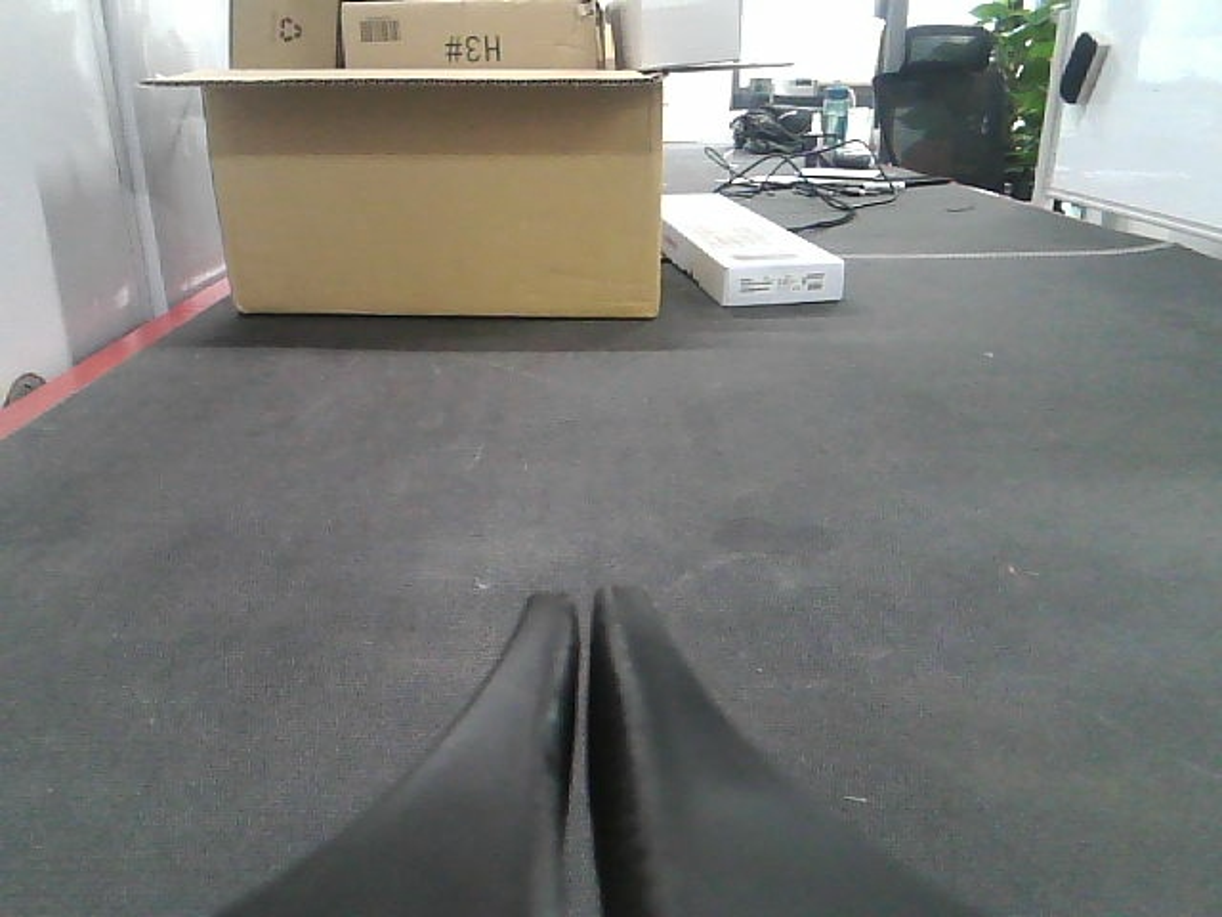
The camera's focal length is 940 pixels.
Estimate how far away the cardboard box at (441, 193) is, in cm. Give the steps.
Actual size ≈ 43.6 cm
Opposite edges: (216, 193), (659, 193)
Size in the image = 659 − 216 = 443 px
Distance = focal length × actual size / size in the image = 940 × 43.6 / 443 = 92.5 cm
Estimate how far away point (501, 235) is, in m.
0.943
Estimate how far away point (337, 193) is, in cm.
92.9
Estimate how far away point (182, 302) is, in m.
1.114
